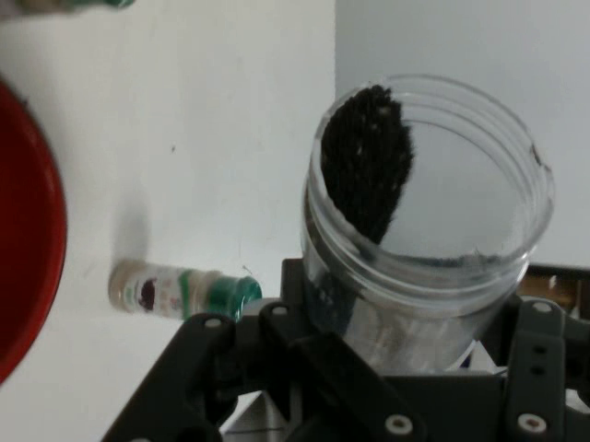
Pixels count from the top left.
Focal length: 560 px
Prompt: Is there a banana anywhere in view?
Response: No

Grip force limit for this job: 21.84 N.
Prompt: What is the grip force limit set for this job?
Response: 21.84 N

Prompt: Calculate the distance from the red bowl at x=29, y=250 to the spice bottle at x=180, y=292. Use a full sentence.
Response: The Euclidean distance from the red bowl at x=29, y=250 to the spice bottle at x=180, y=292 measures 11.5 centimetres.

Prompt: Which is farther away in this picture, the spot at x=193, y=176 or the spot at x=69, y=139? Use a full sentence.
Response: Comparing the spot at x=193, y=176 with the spot at x=69, y=139, the object at greater depth is the spot at x=193, y=176.

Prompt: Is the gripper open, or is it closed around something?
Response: Closed around something

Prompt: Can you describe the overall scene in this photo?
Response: A black gripper holds a clear, open container with dark, grainy material inside, tilted over a white surface. A small bottle with a green cap lies on the surface, and part of a round red object shows at the left edge. Part of another item with some green on it is visible at the top left.

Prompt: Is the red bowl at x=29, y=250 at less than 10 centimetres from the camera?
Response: No.

